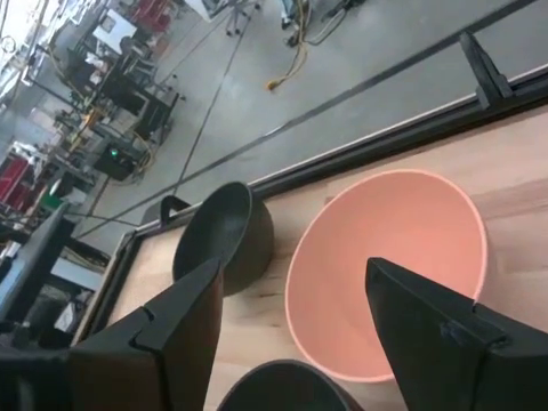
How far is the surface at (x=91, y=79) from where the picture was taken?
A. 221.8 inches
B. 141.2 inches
B

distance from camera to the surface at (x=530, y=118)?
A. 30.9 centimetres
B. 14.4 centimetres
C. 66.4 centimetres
A

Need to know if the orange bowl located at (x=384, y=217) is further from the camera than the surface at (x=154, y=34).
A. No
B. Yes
A

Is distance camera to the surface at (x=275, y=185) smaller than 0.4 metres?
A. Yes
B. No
B

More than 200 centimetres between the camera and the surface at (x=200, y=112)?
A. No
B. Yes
B

